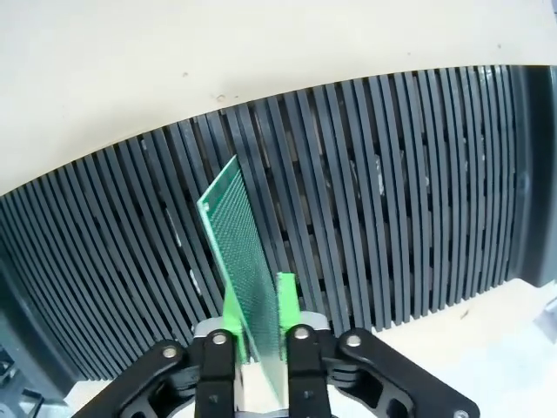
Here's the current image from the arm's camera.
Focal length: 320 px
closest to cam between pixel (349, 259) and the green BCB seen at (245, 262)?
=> Should be the green BCB seen at (245, 262).
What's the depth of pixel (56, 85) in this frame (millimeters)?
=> Looks like 157 mm.
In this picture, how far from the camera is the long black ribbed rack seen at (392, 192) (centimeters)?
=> That's 18 cm.
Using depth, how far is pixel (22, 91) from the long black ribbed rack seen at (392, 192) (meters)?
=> ~0.26 m
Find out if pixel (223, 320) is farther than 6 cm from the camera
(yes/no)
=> Yes.
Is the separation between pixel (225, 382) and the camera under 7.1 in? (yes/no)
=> Yes.
